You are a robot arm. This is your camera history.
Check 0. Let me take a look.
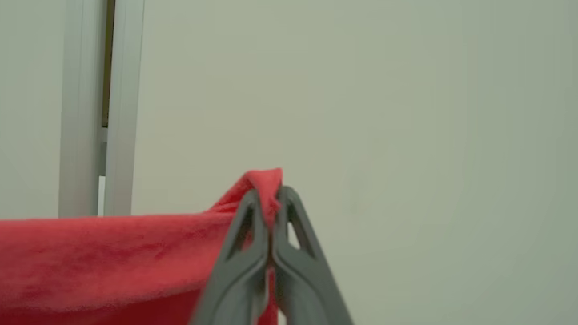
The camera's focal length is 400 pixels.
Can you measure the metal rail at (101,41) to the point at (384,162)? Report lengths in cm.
33.5 cm
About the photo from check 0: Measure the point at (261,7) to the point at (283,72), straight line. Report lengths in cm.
7.2 cm
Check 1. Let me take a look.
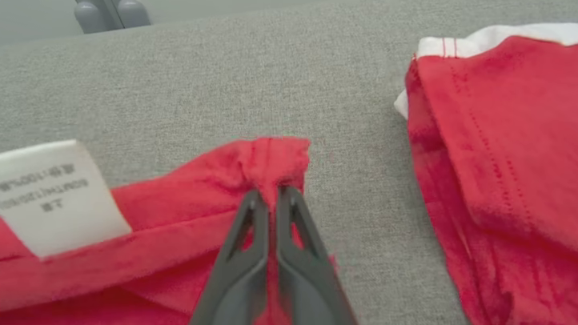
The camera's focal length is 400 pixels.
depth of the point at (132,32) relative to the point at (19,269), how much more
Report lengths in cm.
18.6 cm
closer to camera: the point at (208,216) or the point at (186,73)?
the point at (208,216)
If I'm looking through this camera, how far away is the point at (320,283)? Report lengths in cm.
7.4 cm
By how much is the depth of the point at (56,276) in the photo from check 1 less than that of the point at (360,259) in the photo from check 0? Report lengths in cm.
31.6 cm
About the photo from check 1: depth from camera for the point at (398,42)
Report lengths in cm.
26.6 cm
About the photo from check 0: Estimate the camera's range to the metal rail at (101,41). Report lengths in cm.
41.8 cm
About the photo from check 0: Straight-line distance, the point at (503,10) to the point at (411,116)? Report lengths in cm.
14.6 cm
